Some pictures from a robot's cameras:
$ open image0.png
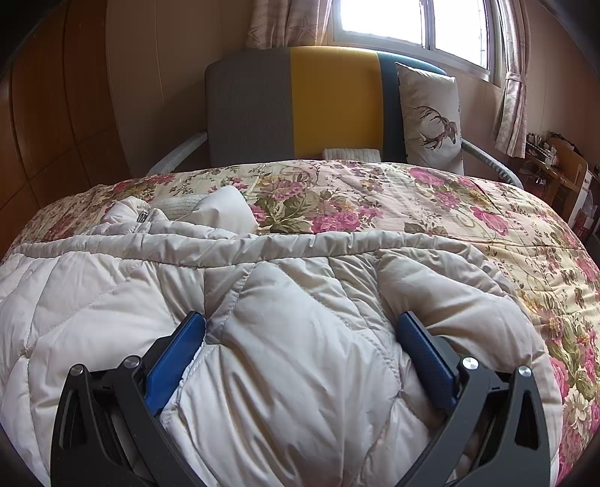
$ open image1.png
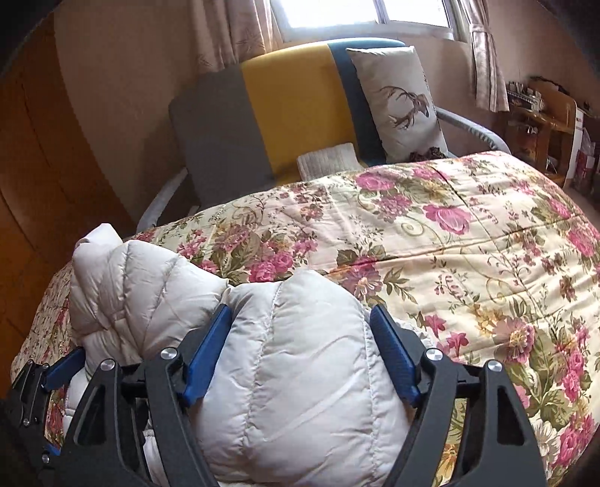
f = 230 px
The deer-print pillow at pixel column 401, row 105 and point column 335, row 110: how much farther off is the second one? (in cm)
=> Around 12.7 cm, I think.
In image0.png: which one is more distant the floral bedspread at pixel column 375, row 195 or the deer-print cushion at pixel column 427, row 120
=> Probably the deer-print cushion.
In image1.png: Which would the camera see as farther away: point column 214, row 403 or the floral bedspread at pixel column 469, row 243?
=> The more distant is the floral bedspread at pixel column 469, row 243.
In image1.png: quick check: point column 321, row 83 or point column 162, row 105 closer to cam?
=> Point column 321, row 83, it seems.
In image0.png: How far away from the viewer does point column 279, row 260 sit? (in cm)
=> Maybe 12.9 cm.
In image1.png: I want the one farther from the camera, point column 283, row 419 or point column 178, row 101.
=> Point column 178, row 101 is the more distant one.
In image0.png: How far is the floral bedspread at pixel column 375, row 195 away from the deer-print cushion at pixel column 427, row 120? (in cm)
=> Estimated: 72.6 cm.
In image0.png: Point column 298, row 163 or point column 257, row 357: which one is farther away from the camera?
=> Probably point column 298, row 163.
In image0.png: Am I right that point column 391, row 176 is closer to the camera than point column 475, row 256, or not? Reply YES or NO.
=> NO
